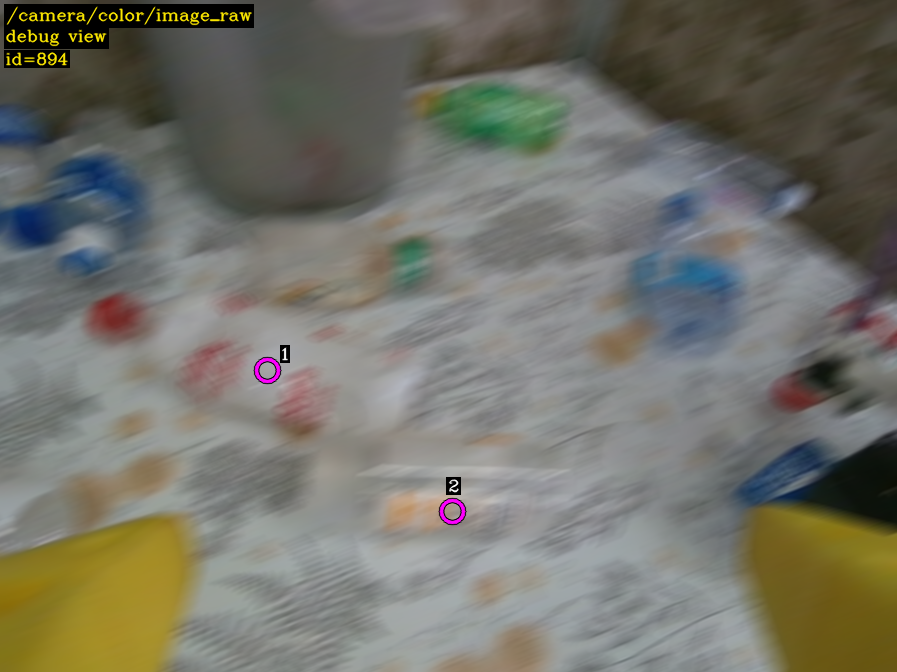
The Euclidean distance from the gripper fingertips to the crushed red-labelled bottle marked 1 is 289 millimeters.
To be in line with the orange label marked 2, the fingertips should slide 3 millimeters left.
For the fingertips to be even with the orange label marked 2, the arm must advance 169 millimeters.
